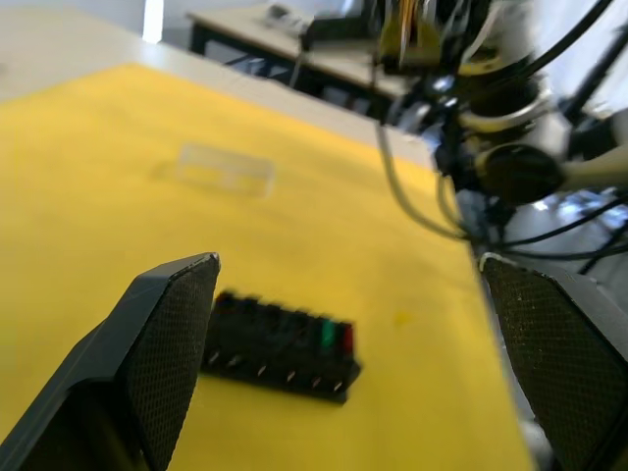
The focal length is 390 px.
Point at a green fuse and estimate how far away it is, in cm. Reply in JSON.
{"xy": [328, 334], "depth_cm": 23.5}
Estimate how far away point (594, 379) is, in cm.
6.2
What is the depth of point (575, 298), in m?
0.069
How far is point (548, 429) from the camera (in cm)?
7.3
